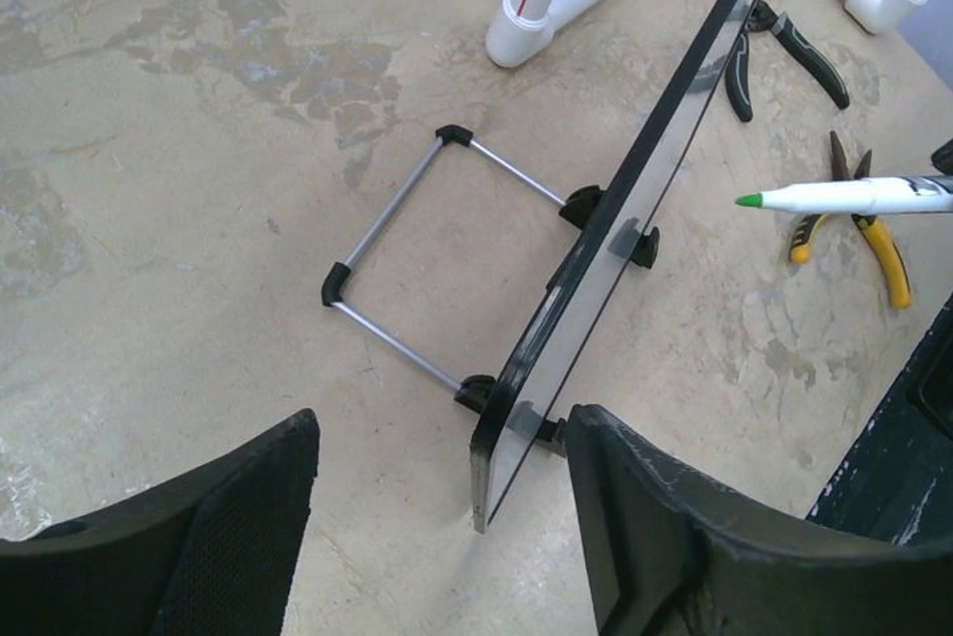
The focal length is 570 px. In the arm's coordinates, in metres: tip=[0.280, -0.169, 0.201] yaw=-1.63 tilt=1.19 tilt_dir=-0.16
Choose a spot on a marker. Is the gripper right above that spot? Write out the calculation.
Marker: pixel (896, 195)
Going straight down, the gripper lands at: (383, 471)
Gap right in the image ~ 0.108 m
Gap up in the image ~ 0.054 m
Image right, in the arm's axes = (cos(yaw), sin(yaw)) = (cos(-1.63), sin(-1.63)) = (-0.059, -0.998)
Image up, in the arm's axes = (-sin(yaw), cos(yaw)) = (0.998, -0.059)
Move = gap right * image right + gap up * image up = 0.108 * (-0.059, -0.998) + 0.054 * (0.998, -0.059) = (0.048, -0.111) m
Goal = tip + move = (0.280, -0.169) + (0.048, -0.111) = (0.328, -0.280) m
Length of the move = sqrt(0.048**2 + (-0.111)**2) = 0.121 m
Lined up (within 0.02 m)? 0.121 >= 0.02, so no
